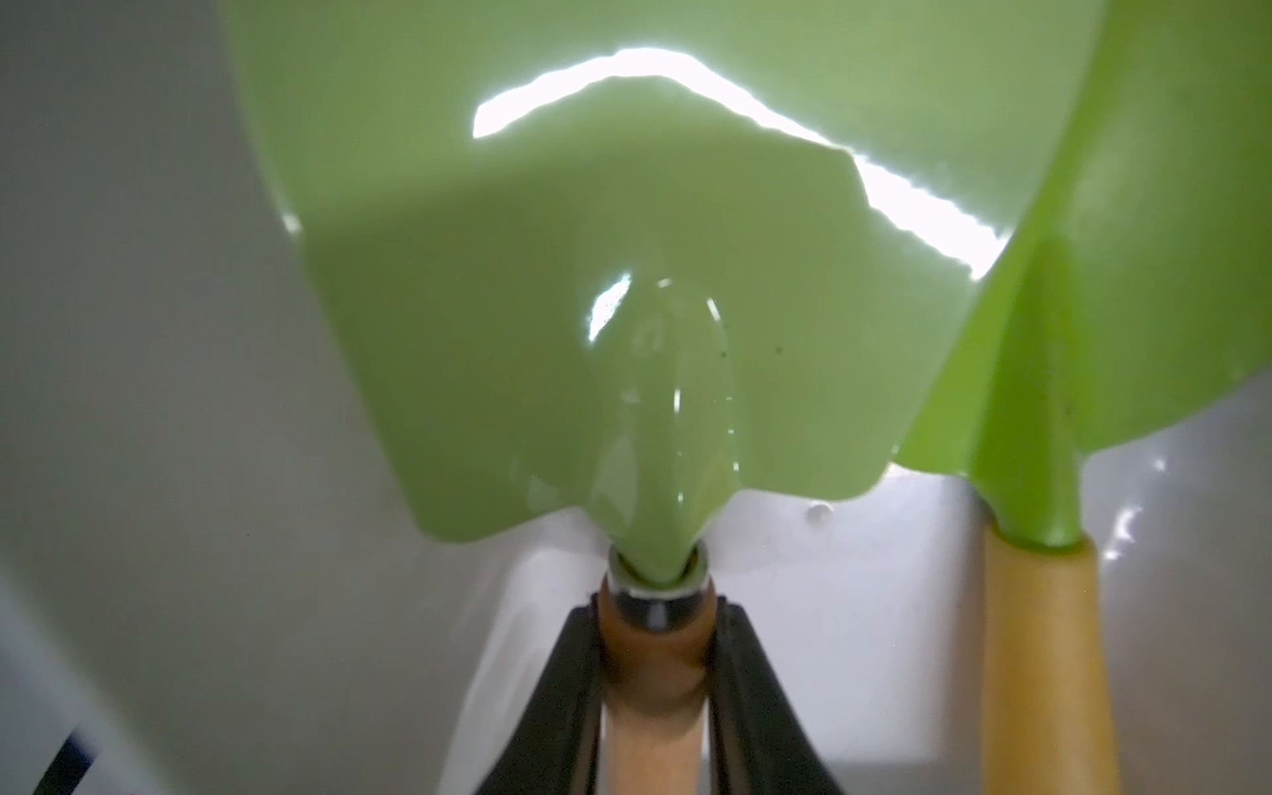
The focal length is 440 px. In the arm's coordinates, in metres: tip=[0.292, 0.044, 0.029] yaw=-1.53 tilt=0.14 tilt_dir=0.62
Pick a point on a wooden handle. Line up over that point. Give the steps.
Wooden handle: at (656, 766)
Where the gripper would land: (647, 633)
Gap right in the image ≈ 0.003 m
Gap up in the image ≈ -0.012 m
Image right, in the arm's axes = (cos(yaw), sin(yaw)) = (cos(-1.53), sin(-1.53)) = (0.041, -0.999)
Image up, in the arm's axes = (-sin(yaw), cos(yaw)) = (0.999, 0.041)
Move = gap right * image right + gap up * image up = 0.003 * (0.041, -0.999) + (-0.012) * (0.999, 0.041) = (-0.012, -0.003) m
Target = tip + move = (0.292, 0.044) + (-0.012, -0.003) = (0.280, 0.041) m
Length of the move = sqrt((-0.012)^2 + (-0.003)^2) = 0.012 m
Lined up before the move (within 0.02 m)? 0.012 < 0.02, so yes
